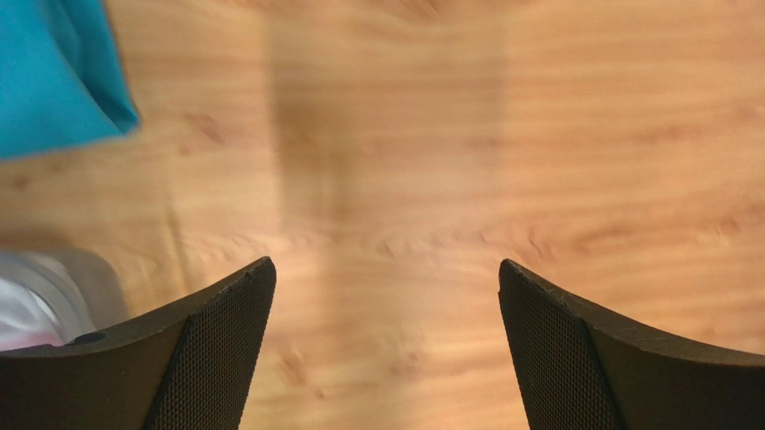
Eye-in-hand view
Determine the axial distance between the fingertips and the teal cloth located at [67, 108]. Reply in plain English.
The approach-axis offset between the TCP and the teal cloth is 9.2 centimetres.
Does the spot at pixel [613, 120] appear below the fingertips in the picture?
No.
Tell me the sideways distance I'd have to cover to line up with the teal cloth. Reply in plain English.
Compared with the fingertips, the teal cloth sits off to the side by 16.9 centimetres to the left.
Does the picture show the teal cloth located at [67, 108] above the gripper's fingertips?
Yes.
